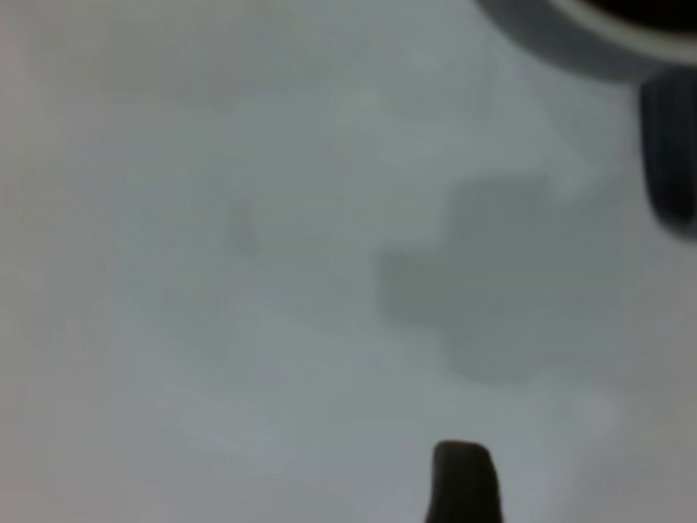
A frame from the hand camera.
The point at 657,363 lies at roughly 256 millimetres from the camera.
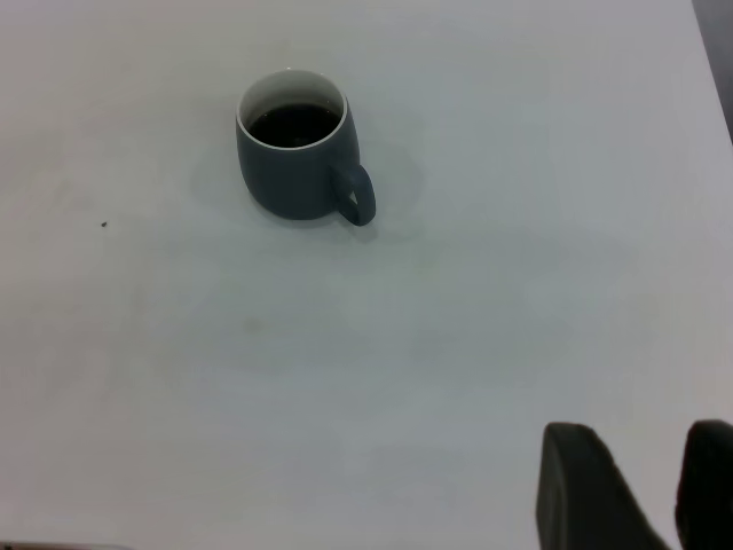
The point at 400,26 lies at roughly 677 millimetres from the camera.
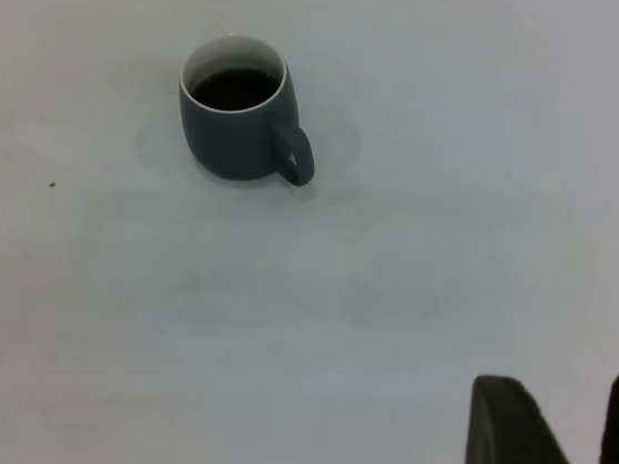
The point at 187,30 lies at roughly 650 millimetres from the camera.
